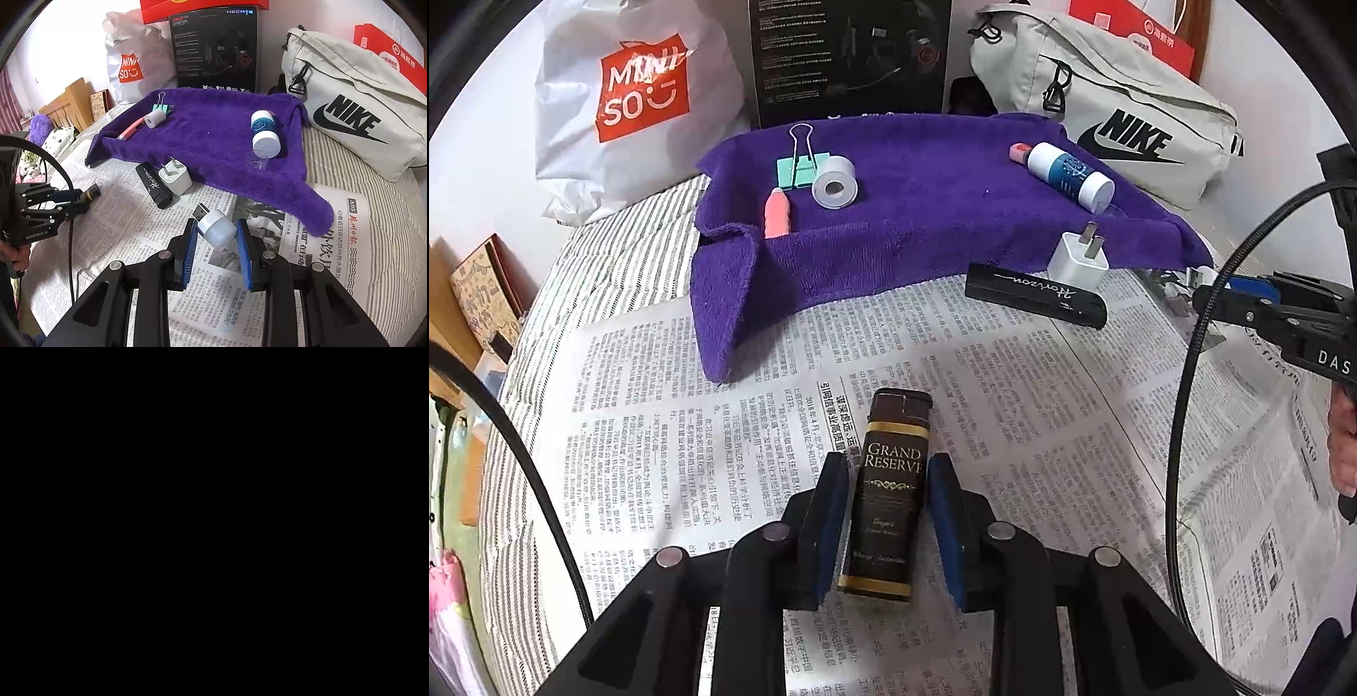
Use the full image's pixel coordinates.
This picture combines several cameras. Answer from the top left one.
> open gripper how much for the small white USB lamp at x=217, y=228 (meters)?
0.022
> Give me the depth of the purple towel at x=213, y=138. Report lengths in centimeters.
24.5
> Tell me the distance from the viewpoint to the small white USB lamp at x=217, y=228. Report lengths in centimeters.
10.5
